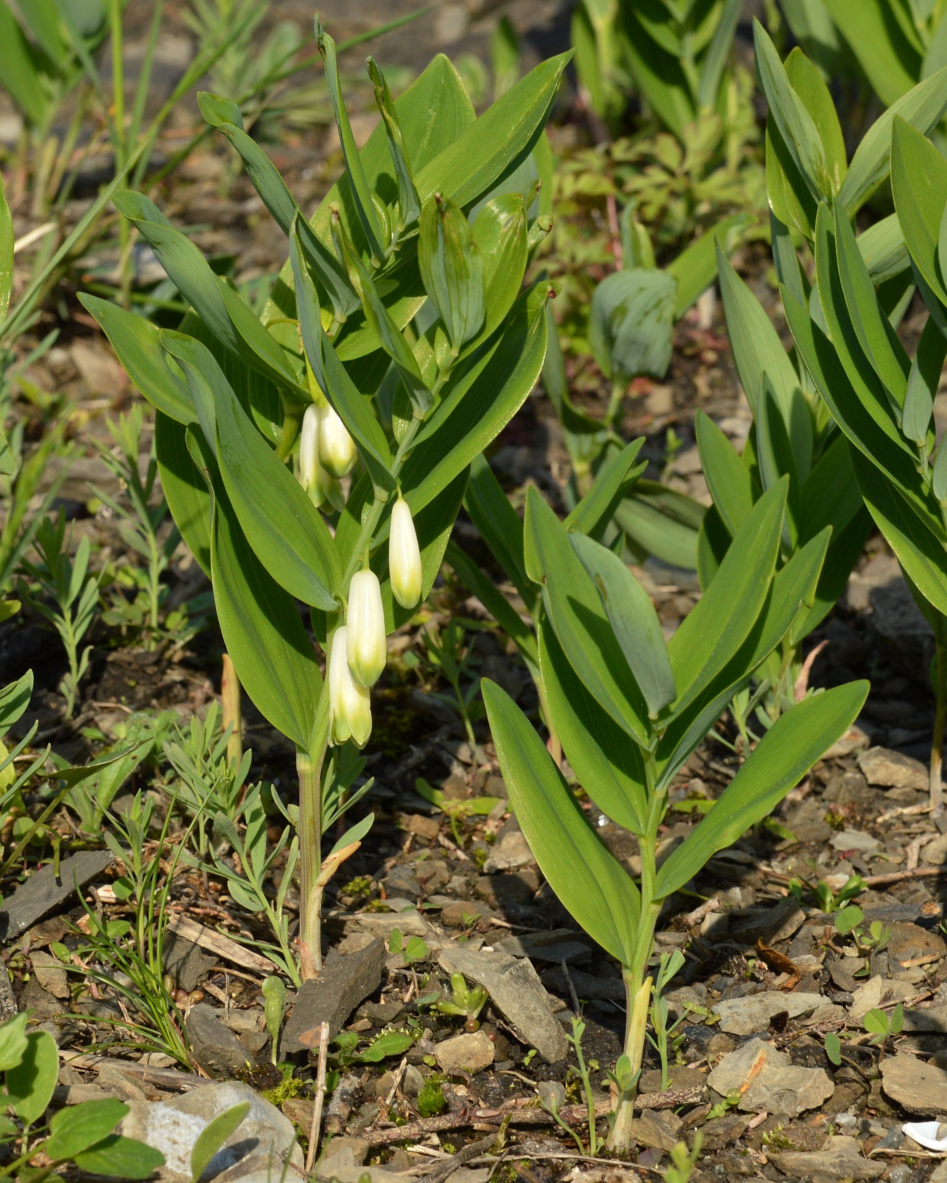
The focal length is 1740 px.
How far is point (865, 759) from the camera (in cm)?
45.7
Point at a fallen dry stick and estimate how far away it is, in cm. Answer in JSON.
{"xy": [526, 1115], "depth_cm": 34.4}
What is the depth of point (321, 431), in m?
0.349
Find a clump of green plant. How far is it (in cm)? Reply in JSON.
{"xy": [347, 400], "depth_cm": 32.8}
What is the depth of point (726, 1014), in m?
0.370
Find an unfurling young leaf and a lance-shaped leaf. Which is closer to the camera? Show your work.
Unfurling young leaf: at (451, 270), depth ≈ 32.0 cm
Lance-shaped leaf: at (259, 625), depth ≈ 36.0 cm
Depths: 32.0 < 36.0
Answer: unfurling young leaf
